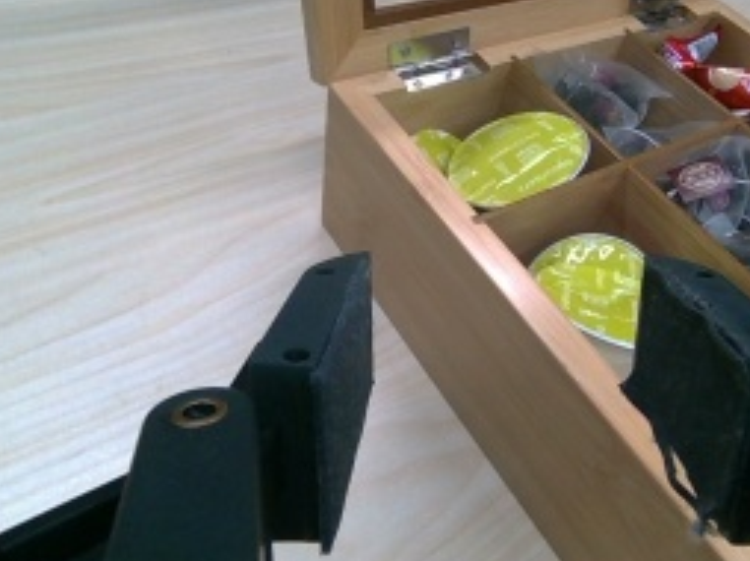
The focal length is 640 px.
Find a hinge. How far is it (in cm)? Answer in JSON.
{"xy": [432, 60], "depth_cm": 25.4}
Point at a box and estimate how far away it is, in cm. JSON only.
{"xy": [527, 376], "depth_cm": 19.0}
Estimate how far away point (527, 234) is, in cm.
22.2
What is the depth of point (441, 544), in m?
0.21
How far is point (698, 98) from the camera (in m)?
0.28
